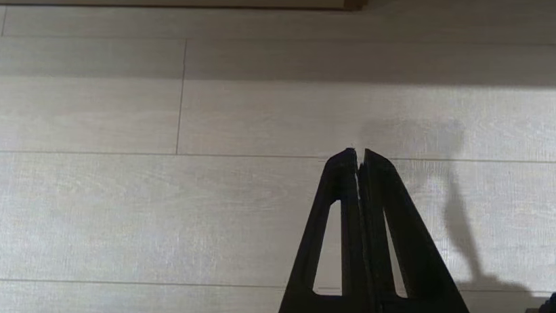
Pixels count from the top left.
Q: I want to know how far pixel (428, 44) is from the camera. Report lengths in centimeters.
A: about 70.2 cm
Q: Taking 35 cm as the threshold, is pixel (235, 154) beyond it from the camera?
A: yes
Q: Determine the distance from pixel (395, 90) to pixel (235, 154). Report lengths in centimeters.
A: about 27.1 cm
Q: Estimate the distance from the camera to pixel (248, 95). Report lengths in centimeters.
A: about 71.5 cm
